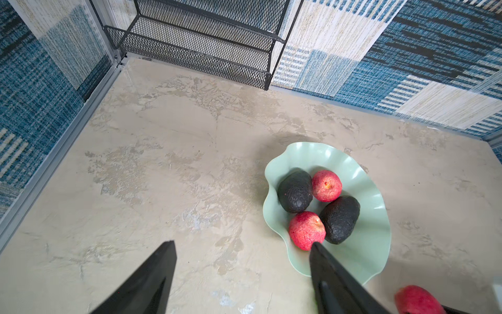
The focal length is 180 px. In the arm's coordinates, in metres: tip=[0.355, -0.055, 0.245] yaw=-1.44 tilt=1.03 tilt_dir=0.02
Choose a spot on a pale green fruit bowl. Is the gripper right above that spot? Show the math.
Pale green fruit bowl: pixel (361, 253)
Spot straight below the gripper: (215, 263)
Error right in the picture: about 0.244 m
Error up in the picture: about 0.011 m
Picture right, in the arm's axes = (cos(yaw), sin(yaw)) = (cos(-1.44), sin(-1.44)) = (0.130, -0.991)
Picture up, in the arm's axes = (-sin(yaw), cos(yaw)) = (0.991, 0.130)
Move = error right * picture right + error up * picture up = 0.244 * (0.130, -0.991) + 0.011 * (0.991, 0.130) = (0.043, -0.240) m
New position = tip + move = (0.355, -0.055) + (0.043, -0.240) = (0.398, -0.295) m
Length of the move = sqrt(0.043^2 + (-0.240)^2) = 0.244 m
Lined up (within 0.02 m)? 0.244 >= 0.02, so no
